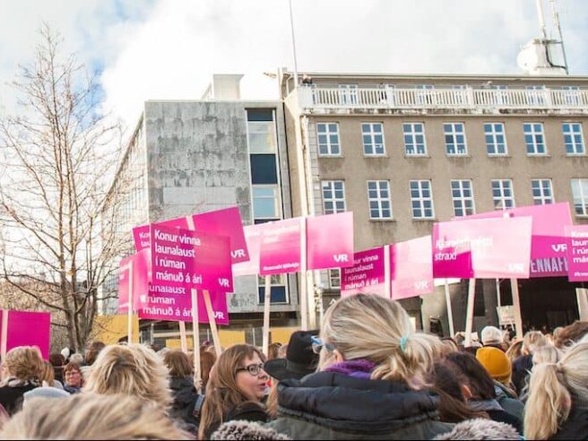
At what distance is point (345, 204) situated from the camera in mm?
33591

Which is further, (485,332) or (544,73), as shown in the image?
(544,73)

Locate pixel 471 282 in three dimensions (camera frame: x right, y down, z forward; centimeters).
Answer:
(271, 95, 1168)

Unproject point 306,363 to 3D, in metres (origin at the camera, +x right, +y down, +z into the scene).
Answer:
(0.07, 0.81, 4.35)

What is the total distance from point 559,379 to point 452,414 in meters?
0.63

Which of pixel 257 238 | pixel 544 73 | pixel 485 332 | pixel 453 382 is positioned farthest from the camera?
pixel 544 73

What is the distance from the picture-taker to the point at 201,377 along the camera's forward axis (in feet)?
26.4

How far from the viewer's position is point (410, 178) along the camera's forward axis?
3456 cm

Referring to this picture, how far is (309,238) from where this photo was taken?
13156mm

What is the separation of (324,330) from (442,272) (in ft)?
33.7

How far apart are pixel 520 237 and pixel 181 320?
5306mm

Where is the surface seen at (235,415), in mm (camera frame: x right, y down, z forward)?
(-349, 1160, 4547)

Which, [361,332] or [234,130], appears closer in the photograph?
[361,332]

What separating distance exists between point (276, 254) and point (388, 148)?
73.7 ft

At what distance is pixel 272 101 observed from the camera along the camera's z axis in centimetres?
3716

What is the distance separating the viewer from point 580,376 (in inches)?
143

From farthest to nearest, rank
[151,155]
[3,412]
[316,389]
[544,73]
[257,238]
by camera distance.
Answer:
[544,73] > [151,155] > [257,238] > [3,412] > [316,389]

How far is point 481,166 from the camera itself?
3521 centimetres

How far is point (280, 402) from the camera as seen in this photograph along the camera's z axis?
2.55 meters

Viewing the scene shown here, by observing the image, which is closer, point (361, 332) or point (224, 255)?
point (361, 332)

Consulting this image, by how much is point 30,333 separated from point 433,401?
28.7ft

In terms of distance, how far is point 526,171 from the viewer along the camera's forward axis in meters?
35.5

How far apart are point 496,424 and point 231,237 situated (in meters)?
9.87
